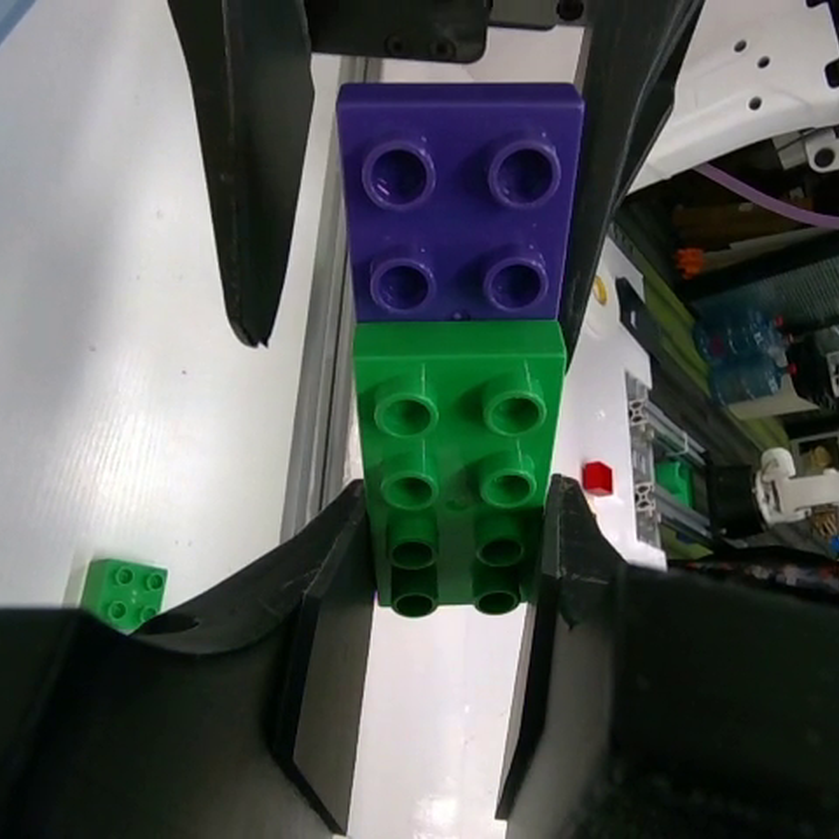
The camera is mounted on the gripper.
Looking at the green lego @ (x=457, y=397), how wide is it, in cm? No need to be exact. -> 3 centimeters.
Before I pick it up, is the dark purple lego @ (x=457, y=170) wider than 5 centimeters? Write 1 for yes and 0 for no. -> 0
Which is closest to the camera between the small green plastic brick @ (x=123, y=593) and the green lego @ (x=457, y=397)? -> The green lego.
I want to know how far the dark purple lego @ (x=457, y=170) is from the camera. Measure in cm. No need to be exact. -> 9 centimeters.
